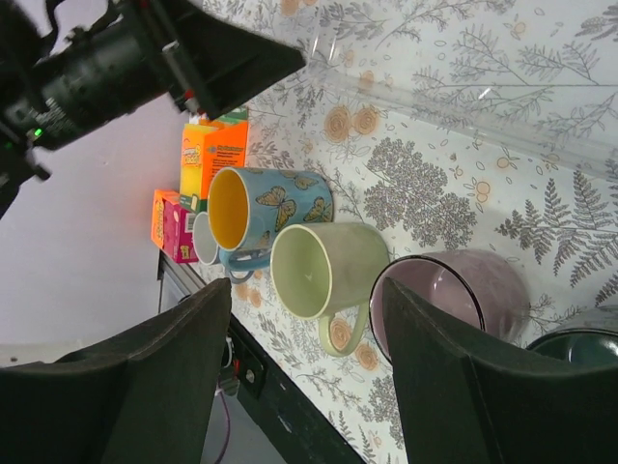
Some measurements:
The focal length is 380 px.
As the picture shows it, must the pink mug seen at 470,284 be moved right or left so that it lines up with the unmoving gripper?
Left.
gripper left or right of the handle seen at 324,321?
Left.
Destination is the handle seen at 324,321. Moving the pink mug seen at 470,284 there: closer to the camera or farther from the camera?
Farther.
